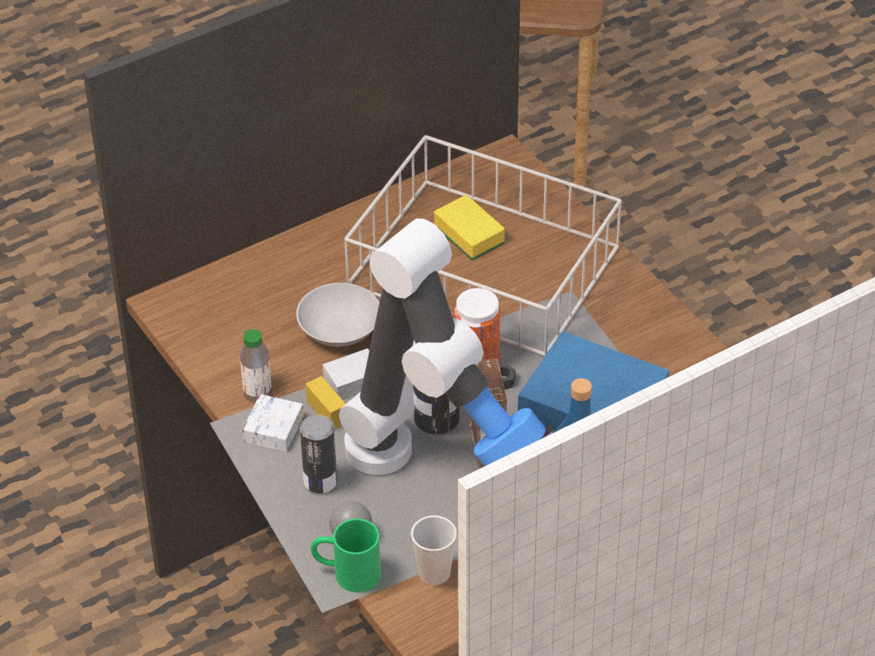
Seen from the camera, the box located at 273,423 lies at a depth of 13 ft.
The camera sees the bottle located at 254,366 at a depth of 13 ft.
The depth of the block located at 324,399 is 13 ft.
The distance from the camera to the point at 37,294 is 17 ft.
The camera sees the point at 174,20 at a depth of 19 ft.
The distance between the camera and the point at 495,221 comes out to 14 ft.
Comparing the point at 782,494 and the point at 473,225, the more distant object is the point at 473,225.
